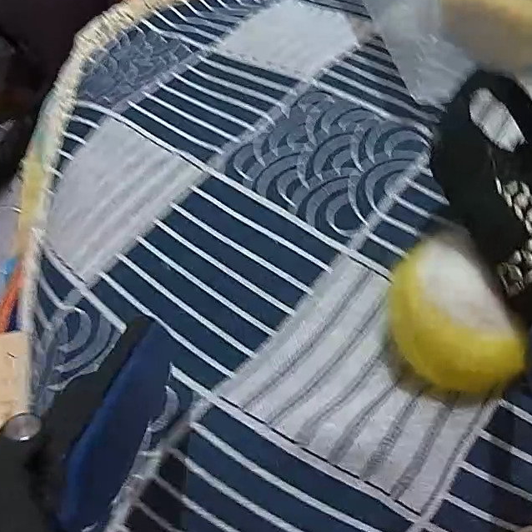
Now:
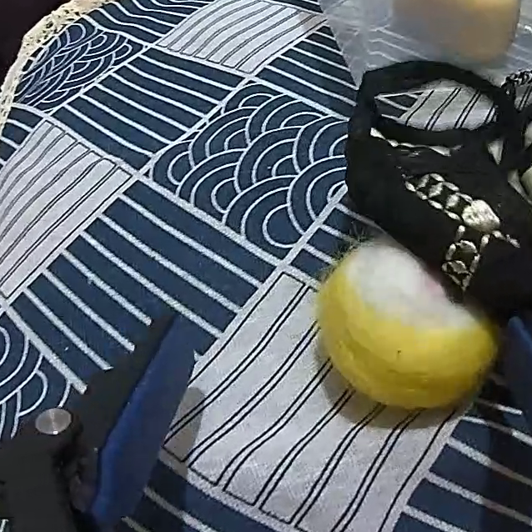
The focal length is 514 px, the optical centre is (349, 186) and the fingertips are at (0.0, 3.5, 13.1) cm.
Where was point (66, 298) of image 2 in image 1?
[143, 281]
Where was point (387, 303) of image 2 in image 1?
[441, 287]
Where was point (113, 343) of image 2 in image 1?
[192, 322]
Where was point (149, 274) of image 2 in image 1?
[224, 258]
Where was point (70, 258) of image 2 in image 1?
[146, 244]
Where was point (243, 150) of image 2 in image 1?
[306, 147]
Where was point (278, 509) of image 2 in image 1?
[351, 464]
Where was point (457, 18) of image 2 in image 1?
[499, 28]
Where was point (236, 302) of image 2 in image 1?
[306, 283]
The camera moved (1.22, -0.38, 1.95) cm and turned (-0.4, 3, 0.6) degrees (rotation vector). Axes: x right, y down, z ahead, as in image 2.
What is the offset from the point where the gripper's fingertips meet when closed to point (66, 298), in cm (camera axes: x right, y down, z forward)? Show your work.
Same point in image 1: (143, 281)
Lens distortion: too large to triangulate
Depth ~ 15.7 cm
Right of the camera ~ -9.9 cm
Down from the camera ~ 3.9 cm
From the fingertips = (right, down, depth) - fingertips = (-9.9, 3.9, 15.7) - (0.0, 3.5, 13.1) = (-9.9, 0.4, 2.6) cm
Is that point where the fingertips would close? no
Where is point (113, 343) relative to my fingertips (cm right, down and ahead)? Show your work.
Same point in image 1: (192, 322)
Lens distortion: too large to triangulate
Depth ~ 14.6 cm
Right of the camera ~ -7.5 cm
Down from the camera ~ 5.0 cm
From the fingertips = (right, down, depth) - fingertips = (-7.5, 5.0, 14.6) - (0.0, 3.5, 13.1) = (-7.5, 1.5, 1.5) cm
Is that point where the fingertips would close? no
